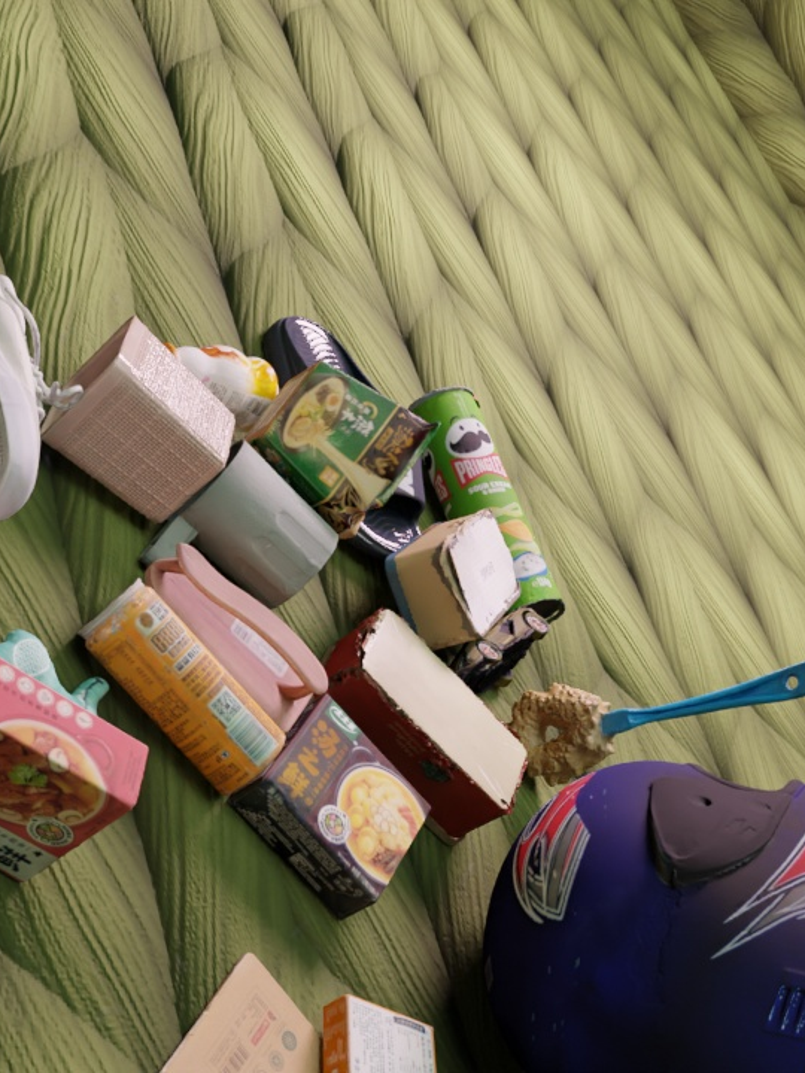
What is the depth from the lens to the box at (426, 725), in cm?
102.8
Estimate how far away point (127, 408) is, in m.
0.944
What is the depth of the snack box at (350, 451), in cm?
106.6
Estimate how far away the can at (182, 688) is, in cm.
89.6
